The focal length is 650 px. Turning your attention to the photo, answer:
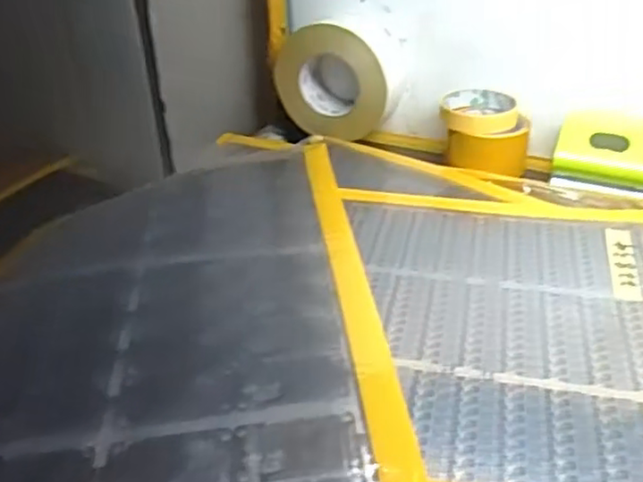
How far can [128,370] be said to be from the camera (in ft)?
1.502

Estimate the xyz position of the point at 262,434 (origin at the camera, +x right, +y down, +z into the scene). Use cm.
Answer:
(-3.6, 11.9, 40.3)

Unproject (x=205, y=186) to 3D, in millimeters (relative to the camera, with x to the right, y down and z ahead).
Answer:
(-126, -59, 708)

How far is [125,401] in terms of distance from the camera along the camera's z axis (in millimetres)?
435

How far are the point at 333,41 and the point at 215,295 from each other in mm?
364

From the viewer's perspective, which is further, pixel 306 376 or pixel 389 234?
pixel 389 234

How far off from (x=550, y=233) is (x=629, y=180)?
126 millimetres

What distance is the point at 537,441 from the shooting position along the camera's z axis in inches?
15.36

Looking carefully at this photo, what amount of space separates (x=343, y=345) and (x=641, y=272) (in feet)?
0.885

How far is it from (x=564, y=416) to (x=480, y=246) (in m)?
0.203

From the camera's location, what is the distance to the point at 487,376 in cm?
44.1

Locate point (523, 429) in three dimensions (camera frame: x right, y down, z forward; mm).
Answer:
(125, 117, 398)

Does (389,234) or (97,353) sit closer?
(97,353)

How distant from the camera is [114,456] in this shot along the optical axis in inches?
15.74

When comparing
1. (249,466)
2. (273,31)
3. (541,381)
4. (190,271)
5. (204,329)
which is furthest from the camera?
(273,31)

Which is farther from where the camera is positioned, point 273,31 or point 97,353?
point 273,31

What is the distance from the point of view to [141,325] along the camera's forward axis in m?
0.496

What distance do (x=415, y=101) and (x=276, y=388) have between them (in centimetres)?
47.2

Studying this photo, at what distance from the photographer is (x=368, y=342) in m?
0.458

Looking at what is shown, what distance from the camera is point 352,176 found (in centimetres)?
72.5

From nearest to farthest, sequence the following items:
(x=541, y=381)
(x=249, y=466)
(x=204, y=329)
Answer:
(x=249, y=466)
(x=541, y=381)
(x=204, y=329)

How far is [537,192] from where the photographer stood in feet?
2.189

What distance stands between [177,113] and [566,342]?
2.497 feet
